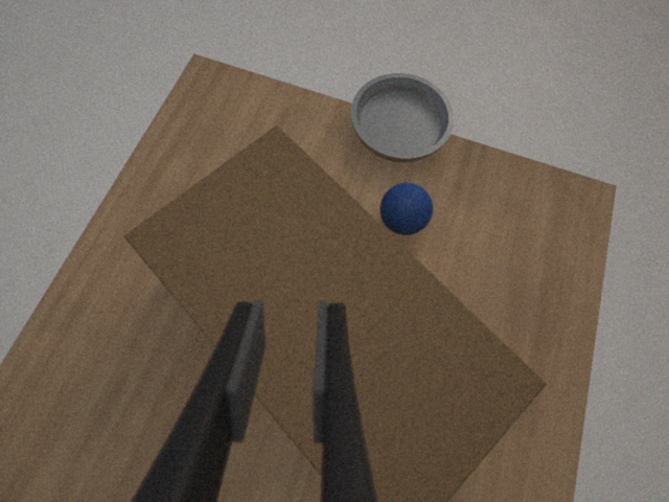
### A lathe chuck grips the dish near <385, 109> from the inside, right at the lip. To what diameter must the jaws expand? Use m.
0.052 metres

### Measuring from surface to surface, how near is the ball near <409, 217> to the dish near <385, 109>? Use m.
0.018 metres

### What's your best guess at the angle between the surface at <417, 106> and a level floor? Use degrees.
0 deg

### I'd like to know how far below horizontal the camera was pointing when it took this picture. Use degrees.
70 deg

